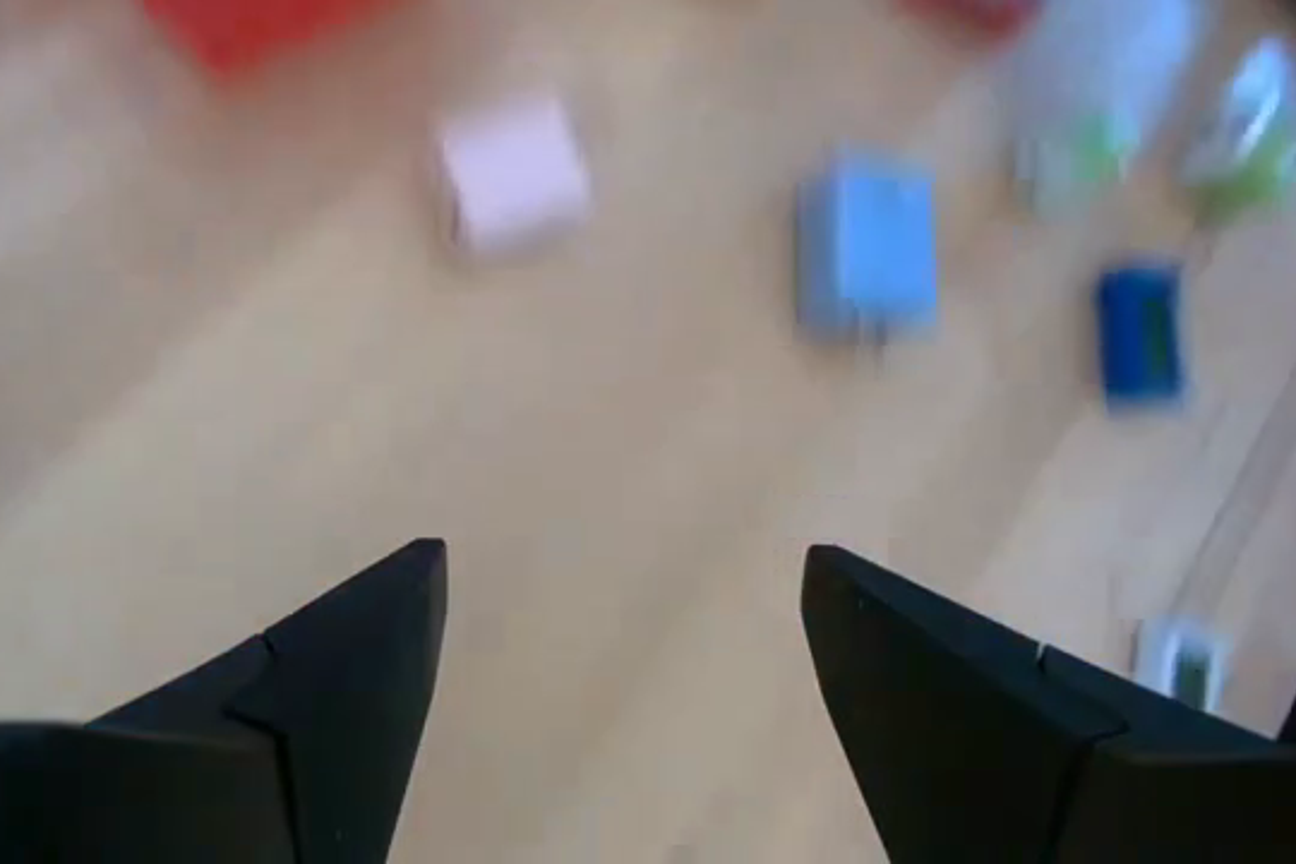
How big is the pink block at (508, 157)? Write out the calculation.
True size ≈ 4.3 cm
Edge pixels: (494, 112), (534, 240)
Apparent size = √((534 − 494)² + (240 − 112)²) = 134 px
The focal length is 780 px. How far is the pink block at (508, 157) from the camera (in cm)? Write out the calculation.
Distance = focal length × true size ÷ apparent size = 780 × 4.3 ÷ 134 = 25.0 cm
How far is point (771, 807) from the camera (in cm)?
28.2
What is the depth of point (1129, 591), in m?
0.346
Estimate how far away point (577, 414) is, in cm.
27.1
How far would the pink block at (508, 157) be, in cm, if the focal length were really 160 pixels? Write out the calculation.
Distance = focal length × true size ÷ apparent size = 160 × 4.3 ÷ 134 = 5.1 cm
